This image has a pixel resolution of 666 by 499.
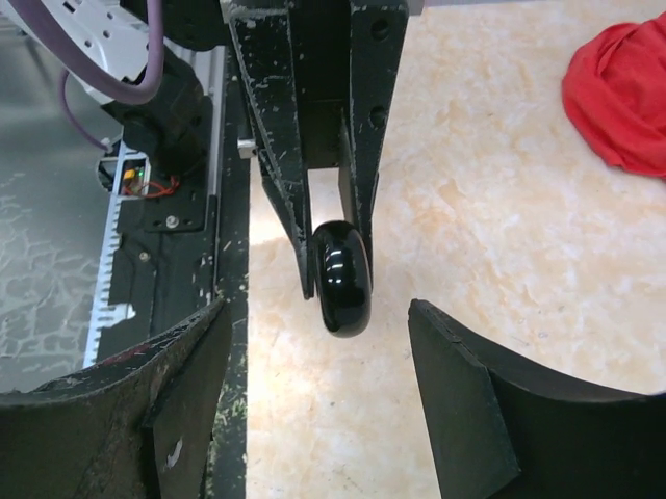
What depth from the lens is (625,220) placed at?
0.473 meters

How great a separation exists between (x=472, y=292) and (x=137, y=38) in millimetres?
410

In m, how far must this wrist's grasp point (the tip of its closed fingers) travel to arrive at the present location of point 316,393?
0.286

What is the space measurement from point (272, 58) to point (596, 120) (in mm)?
506

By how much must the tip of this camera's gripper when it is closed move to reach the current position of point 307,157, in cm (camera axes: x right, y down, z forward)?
(-1.0, -7.2, 7.1)

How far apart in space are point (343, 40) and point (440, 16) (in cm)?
54.5

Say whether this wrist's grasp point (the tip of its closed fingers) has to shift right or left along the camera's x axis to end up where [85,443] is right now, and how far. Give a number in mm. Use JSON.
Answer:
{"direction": "left", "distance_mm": 31}

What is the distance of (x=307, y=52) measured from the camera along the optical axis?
0.167 meters

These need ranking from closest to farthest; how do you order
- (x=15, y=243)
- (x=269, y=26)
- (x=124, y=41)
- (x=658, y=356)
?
(x=269, y=26), (x=124, y=41), (x=658, y=356), (x=15, y=243)

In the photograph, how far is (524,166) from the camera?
0.504 meters

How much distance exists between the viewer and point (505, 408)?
7.1cm

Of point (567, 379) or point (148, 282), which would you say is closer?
point (567, 379)

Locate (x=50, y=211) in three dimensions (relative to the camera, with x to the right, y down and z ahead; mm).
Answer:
(-340, -50, 485)

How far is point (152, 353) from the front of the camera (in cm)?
9.2

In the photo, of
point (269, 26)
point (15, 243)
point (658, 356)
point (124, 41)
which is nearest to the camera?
point (269, 26)

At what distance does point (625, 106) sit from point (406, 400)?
442 millimetres

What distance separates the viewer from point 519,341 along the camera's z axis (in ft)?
1.388

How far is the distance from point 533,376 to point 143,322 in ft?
1.414

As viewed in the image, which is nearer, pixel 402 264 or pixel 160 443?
pixel 160 443

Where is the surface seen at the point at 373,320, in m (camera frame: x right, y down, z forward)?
(0.043, 0.072, 0.435)

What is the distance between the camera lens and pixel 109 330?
429 mm

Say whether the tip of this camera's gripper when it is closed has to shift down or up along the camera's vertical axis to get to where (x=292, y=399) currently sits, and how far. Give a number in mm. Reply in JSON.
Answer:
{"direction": "down", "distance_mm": 126}

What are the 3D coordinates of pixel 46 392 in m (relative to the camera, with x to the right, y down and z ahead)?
(-0.050, 0.024, 0.070)

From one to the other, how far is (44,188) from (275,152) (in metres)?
0.469

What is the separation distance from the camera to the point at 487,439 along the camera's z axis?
78 millimetres

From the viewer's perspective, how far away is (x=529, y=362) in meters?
0.090

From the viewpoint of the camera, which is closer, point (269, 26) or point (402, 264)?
point (269, 26)
